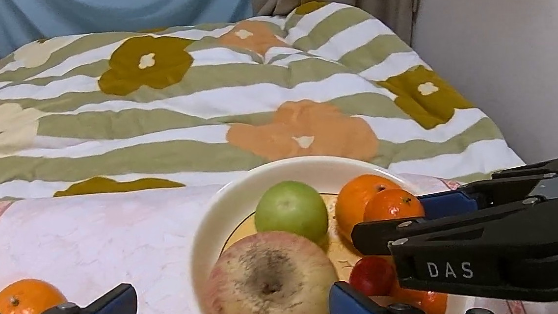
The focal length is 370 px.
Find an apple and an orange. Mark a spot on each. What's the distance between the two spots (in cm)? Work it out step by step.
Apple: pixel (291, 207), depth ≈ 24.1 cm
Orange: pixel (357, 194), depth ≈ 24.9 cm
Gap across the image ≈ 5.0 cm
Depth gap = 24.9 - 24.1 = 0.8 cm
Total distance = sqrt(gap across the image^2 + depth gap^2) = sqrt(5.0^2 + 0.8^2) = 5.1 cm
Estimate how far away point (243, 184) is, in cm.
28.2
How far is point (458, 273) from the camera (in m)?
0.11
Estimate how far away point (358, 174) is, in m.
0.29
